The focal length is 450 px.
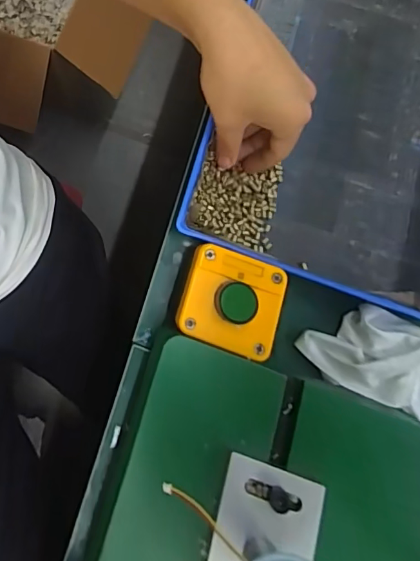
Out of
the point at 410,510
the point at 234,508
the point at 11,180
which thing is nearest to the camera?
the point at 234,508

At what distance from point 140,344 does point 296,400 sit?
12.2cm

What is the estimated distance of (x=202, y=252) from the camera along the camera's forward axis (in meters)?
0.35

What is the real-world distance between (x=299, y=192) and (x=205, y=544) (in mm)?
261

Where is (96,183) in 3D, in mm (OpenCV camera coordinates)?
(-305, -267, 1158)

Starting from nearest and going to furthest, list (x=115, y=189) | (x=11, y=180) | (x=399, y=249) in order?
1. (x=399, y=249)
2. (x=11, y=180)
3. (x=115, y=189)

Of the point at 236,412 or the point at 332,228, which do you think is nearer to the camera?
the point at 236,412

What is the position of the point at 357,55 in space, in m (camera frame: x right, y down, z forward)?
(0.143, -0.221, 0.424)

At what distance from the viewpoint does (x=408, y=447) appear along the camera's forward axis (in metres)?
0.39

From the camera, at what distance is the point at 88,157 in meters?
1.15

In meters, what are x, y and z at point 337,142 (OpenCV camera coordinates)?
(0.114, -0.132, 0.421)

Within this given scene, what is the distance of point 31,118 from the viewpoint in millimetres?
819

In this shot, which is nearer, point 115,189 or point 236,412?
point 236,412

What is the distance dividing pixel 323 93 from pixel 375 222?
0.401 ft

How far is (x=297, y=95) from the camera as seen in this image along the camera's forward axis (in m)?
0.33

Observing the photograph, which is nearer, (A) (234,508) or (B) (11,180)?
(A) (234,508)

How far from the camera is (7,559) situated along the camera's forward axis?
1.959 ft

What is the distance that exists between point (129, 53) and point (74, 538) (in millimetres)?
789

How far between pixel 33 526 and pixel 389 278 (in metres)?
0.50

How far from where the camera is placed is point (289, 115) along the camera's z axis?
0.33m

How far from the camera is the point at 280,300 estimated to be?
366 millimetres

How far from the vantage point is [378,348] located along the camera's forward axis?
419 mm

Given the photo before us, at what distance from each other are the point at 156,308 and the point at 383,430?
176 mm
